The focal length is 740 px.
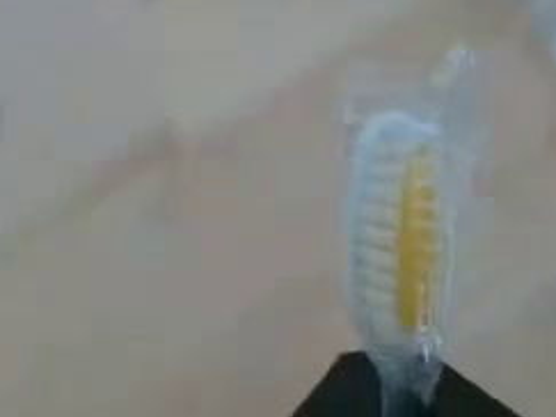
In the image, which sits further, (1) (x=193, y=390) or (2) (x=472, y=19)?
(2) (x=472, y=19)

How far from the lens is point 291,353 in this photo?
0.159 meters

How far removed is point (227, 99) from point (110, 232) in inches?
1.58

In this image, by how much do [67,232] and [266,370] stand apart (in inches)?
2.05

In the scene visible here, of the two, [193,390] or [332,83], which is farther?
[332,83]

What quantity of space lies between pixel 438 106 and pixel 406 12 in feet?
0.082

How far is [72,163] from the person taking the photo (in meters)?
0.166

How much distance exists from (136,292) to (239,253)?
0.024m

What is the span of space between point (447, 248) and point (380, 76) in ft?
0.144

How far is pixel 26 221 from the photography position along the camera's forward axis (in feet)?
0.531

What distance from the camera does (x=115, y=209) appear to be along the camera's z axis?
164mm

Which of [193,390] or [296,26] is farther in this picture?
[296,26]

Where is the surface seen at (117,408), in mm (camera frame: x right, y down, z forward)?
(-33, 42, 153)

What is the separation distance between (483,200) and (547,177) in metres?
0.017

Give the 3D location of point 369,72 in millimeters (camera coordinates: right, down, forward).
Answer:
(22, -32, 177)

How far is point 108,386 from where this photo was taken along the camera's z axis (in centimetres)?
15.4

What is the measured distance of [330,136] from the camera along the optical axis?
17.2 cm

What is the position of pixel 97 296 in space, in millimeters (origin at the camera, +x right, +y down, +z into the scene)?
(-38, 19, 159)

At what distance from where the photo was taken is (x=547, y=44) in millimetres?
183

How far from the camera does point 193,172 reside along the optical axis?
0.549ft

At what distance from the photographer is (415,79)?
178mm
